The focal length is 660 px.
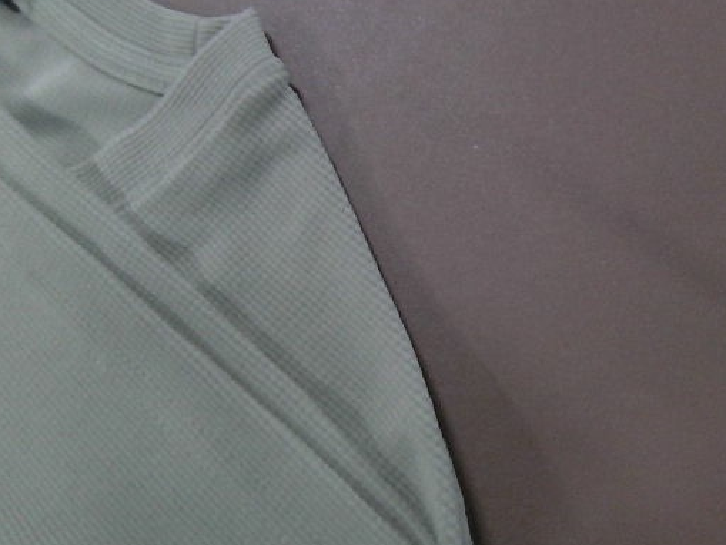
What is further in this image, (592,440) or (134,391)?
(134,391)

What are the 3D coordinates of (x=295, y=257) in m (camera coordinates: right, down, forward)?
(-0.018, -0.004, 0.184)

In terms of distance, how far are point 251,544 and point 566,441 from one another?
3.34 inches

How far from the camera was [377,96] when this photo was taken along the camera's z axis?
0.18m

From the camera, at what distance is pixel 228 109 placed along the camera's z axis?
0.617ft

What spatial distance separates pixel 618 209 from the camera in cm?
16.5

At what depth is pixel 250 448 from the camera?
177mm

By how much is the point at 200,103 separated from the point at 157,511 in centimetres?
11.4

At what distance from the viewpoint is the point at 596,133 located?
169 millimetres

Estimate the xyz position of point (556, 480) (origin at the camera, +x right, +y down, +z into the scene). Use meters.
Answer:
(0.047, 0.050, 0.159)

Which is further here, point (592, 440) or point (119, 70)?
point (119, 70)

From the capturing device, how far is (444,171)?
0.18 meters

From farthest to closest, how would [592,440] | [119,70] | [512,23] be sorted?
[119,70], [512,23], [592,440]

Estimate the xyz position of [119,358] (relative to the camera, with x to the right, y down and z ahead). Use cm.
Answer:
(-6.9, 2.4, 19.1)

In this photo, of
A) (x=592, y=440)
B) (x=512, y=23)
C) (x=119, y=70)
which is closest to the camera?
(x=592, y=440)

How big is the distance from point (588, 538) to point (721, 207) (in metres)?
0.09

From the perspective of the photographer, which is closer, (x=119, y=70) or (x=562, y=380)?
(x=562, y=380)

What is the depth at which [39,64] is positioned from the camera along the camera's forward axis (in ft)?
0.69

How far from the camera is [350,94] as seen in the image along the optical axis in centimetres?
18.7

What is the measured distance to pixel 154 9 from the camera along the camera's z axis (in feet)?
0.68

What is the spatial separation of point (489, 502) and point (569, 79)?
0.367 ft

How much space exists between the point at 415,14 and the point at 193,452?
0.14 metres

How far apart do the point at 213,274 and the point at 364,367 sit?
0.168 feet
